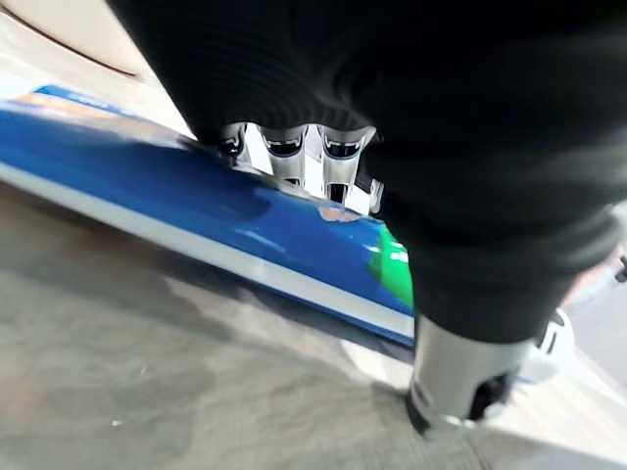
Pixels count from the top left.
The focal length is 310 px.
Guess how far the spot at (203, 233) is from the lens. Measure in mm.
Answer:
114 mm.
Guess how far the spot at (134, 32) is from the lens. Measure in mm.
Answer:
69 mm.
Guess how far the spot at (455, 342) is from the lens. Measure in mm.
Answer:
80 mm.
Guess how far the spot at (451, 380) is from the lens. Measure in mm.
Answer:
90 mm.
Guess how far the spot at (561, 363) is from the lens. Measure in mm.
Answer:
164 mm.
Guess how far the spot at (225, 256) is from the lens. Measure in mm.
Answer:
117 mm.
